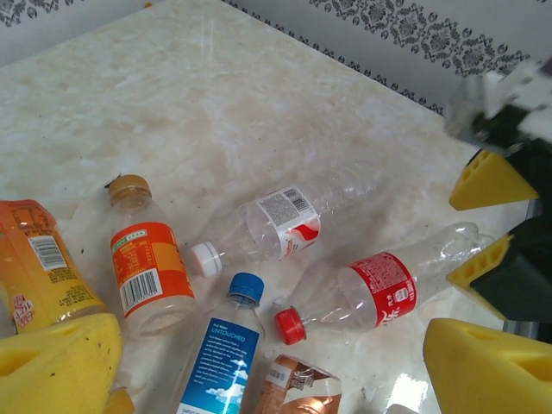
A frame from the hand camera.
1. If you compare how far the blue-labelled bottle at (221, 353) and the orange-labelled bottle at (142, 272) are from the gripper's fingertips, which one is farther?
The orange-labelled bottle
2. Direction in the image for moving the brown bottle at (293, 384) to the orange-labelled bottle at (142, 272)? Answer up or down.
Up
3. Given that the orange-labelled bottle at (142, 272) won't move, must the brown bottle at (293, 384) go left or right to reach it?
Left
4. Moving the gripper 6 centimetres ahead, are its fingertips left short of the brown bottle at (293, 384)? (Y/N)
Y
